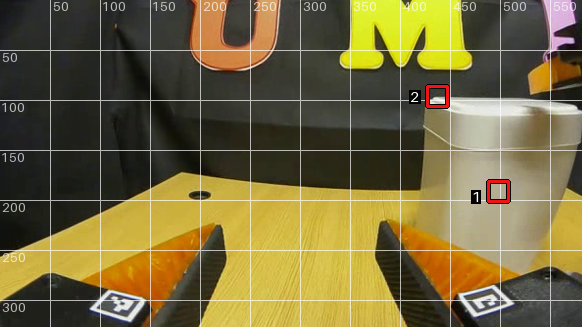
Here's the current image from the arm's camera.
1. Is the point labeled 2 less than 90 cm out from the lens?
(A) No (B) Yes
B
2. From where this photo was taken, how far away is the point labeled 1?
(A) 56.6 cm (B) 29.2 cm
B
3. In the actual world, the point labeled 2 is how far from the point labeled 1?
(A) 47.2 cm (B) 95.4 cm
A
